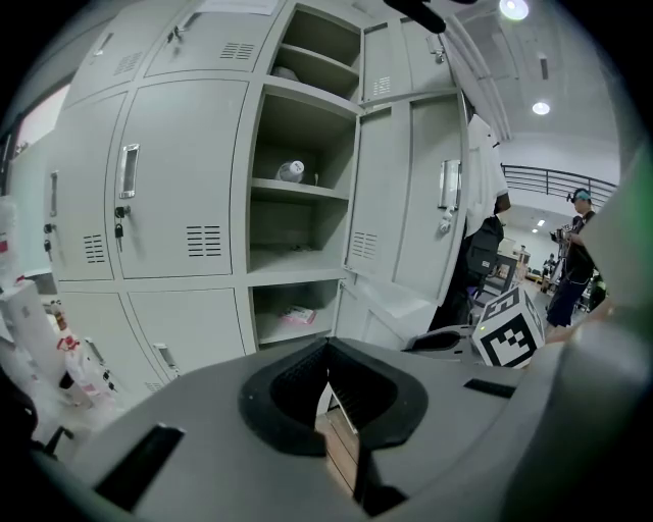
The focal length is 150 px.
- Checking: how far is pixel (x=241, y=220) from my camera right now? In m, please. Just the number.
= 0.278
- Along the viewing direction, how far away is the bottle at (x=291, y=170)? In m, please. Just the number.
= 0.323
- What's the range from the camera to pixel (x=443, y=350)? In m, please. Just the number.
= 0.164
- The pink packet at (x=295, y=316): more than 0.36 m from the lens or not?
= Yes
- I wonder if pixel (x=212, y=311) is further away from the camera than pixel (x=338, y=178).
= No
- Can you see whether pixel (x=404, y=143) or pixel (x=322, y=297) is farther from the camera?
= pixel (x=322, y=297)
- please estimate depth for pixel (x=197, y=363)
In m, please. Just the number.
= 0.303
